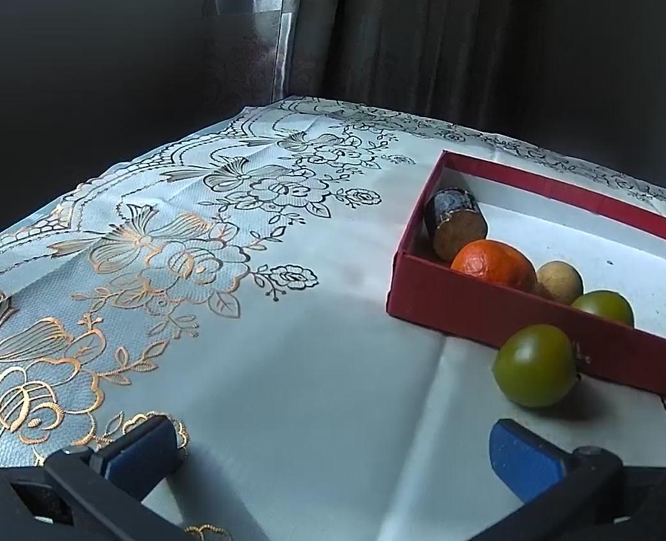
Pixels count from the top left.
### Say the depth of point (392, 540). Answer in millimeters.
about 125 mm

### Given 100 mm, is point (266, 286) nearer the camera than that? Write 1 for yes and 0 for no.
0

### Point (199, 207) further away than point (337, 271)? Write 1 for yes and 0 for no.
1

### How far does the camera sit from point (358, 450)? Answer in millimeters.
about 154 mm

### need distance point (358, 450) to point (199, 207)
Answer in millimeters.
about 202 mm

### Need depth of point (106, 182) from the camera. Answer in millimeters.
about 328 mm

